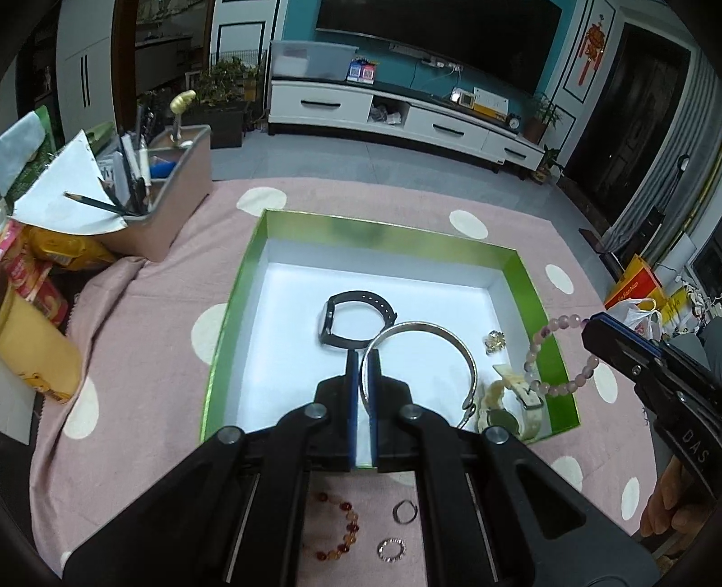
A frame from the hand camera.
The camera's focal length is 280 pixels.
Question: I'd like to know how much farther the spot at (469, 69) is than the spot at (311, 451) from where the camera is. Give it in cm.
Answer: 135.5 cm

Question: Could you estimate how far the spot at (367, 237) is from the camera (cm)?
Answer: 26.7 cm

Question: Is it the case that the spot at (505, 434) is closer to the camera than the spot at (269, 231)?
Answer: Yep

